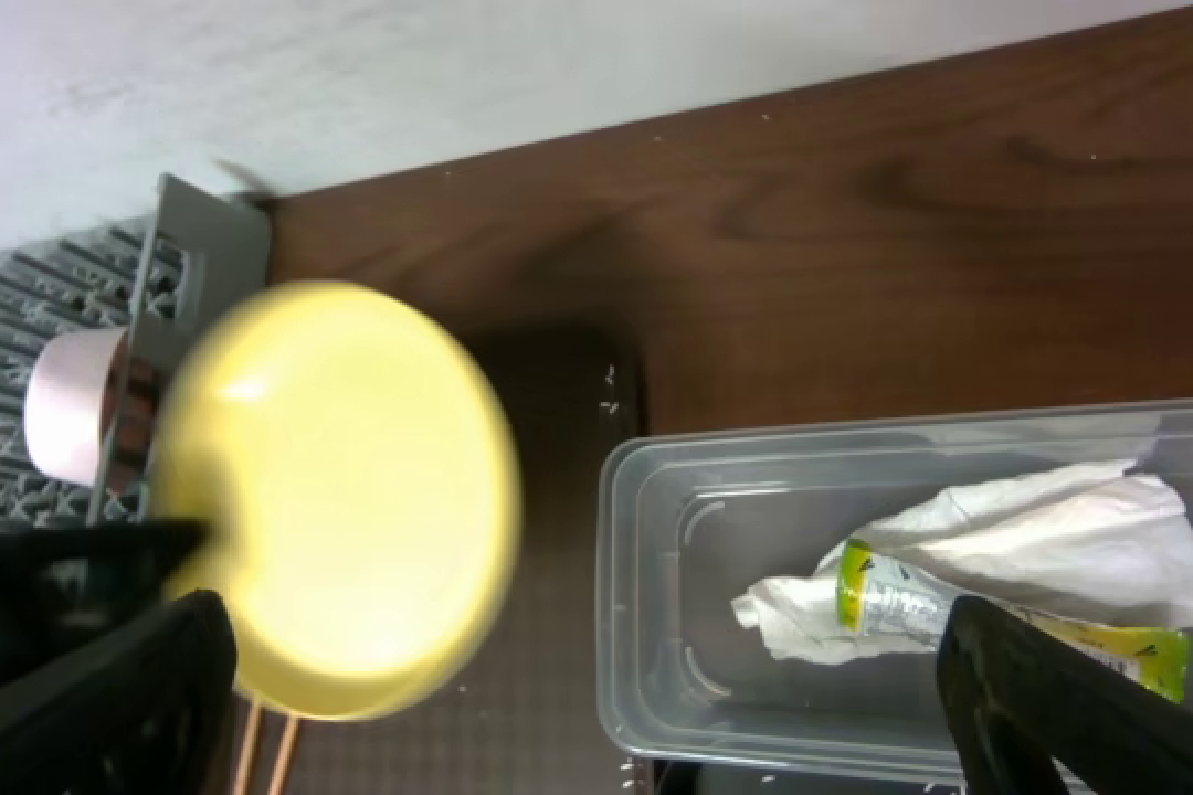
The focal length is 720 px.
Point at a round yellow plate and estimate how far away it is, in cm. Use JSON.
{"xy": [334, 449], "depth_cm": 31.1}
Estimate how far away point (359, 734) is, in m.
0.436
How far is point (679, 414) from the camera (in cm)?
42.9
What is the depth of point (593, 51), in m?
0.445
